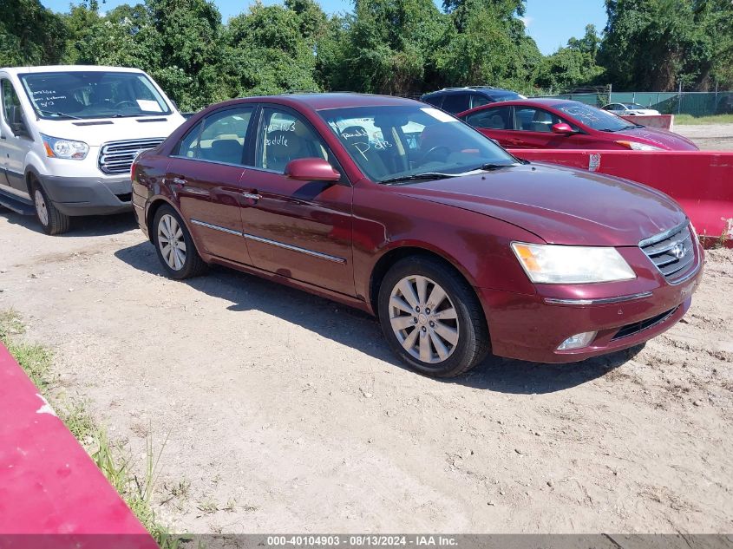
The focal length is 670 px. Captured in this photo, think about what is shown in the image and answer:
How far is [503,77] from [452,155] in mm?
35114

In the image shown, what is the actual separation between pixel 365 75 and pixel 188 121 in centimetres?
3188

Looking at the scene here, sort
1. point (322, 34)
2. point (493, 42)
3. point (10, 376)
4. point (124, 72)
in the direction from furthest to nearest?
point (322, 34) > point (493, 42) > point (124, 72) > point (10, 376)

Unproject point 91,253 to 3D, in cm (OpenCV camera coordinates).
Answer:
(-314, -24, 765)

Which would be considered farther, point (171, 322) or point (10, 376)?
point (171, 322)

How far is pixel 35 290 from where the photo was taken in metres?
6.35

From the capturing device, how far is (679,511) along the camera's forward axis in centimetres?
285

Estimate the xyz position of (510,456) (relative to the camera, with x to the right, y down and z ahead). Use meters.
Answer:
(0.71, 0.90, 3.31)

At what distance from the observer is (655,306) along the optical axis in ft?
12.2

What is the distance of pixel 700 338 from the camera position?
4.57 m

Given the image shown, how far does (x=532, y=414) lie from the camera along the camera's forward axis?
371 centimetres

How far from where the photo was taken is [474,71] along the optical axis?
35938 mm

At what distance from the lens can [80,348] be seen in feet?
15.9

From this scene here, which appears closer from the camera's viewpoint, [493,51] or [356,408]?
[356,408]

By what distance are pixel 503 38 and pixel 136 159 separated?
32.8 m

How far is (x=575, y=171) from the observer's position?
4898 mm

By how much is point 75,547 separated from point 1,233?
8.04 metres

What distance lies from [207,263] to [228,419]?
2534 mm

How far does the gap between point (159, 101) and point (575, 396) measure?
768cm

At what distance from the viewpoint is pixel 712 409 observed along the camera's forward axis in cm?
365

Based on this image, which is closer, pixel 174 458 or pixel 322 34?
pixel 174 458

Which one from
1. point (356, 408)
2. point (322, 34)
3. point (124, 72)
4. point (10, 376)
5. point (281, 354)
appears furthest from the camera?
point (322, 34)

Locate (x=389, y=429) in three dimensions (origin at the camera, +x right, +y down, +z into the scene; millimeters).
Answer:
(125, 830, 3588)
